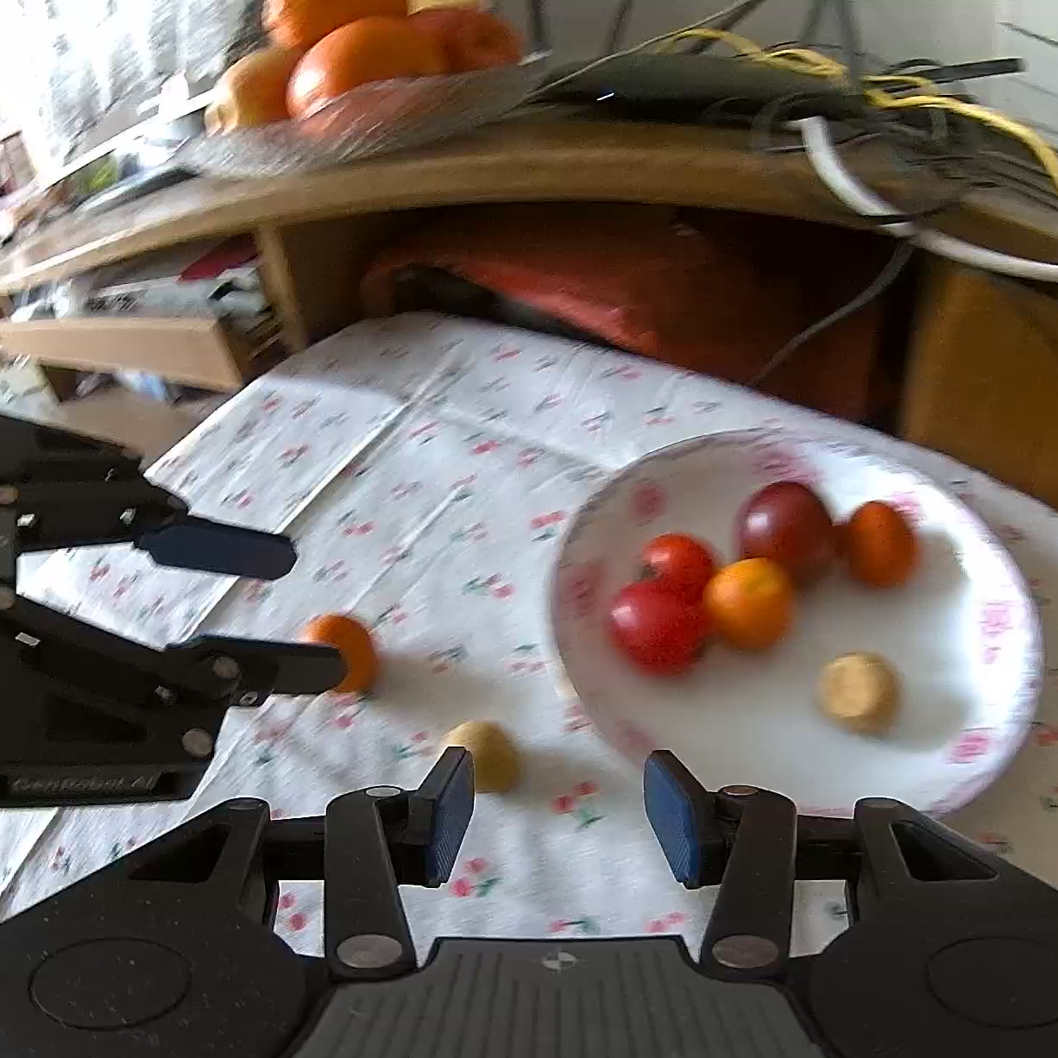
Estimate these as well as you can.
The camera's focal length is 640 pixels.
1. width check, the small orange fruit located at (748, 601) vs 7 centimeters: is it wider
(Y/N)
N
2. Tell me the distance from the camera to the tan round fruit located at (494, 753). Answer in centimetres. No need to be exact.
20
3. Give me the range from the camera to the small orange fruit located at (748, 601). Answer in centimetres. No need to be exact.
21
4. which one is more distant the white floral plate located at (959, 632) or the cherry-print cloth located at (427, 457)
cherry-print cloth
